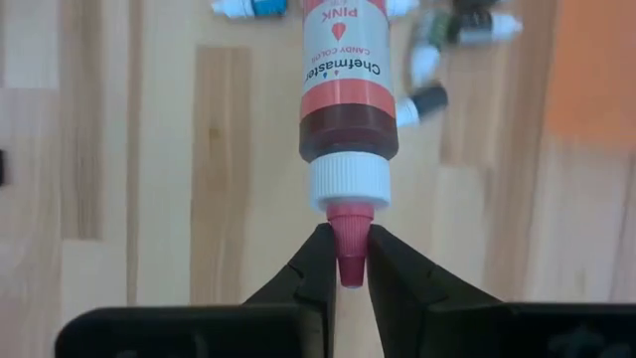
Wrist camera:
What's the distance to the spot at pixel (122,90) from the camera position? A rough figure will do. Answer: ~22 cm
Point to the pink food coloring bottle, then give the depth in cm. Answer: (347,89), 10 cm
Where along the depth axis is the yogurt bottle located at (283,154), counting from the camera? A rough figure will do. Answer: not in view
